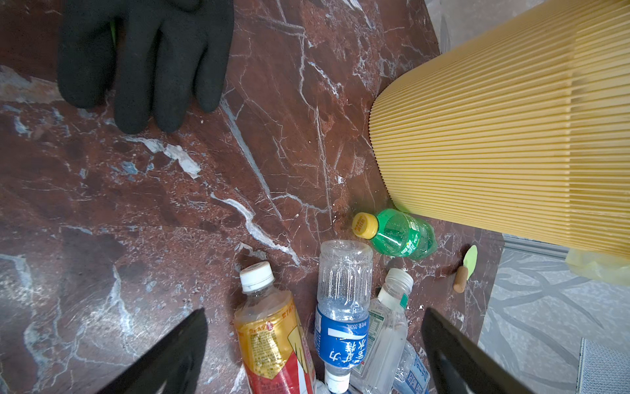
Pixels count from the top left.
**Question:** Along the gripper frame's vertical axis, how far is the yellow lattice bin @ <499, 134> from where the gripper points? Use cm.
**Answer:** 4.4 cm up

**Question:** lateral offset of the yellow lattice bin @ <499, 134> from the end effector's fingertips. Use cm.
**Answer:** 17.4 cm to the right

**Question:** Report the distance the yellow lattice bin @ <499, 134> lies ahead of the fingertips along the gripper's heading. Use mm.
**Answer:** 142 mm

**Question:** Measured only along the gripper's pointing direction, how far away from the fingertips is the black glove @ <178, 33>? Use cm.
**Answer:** 14.2 cm

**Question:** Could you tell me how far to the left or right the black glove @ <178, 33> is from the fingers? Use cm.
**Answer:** 10.1 cm to the left

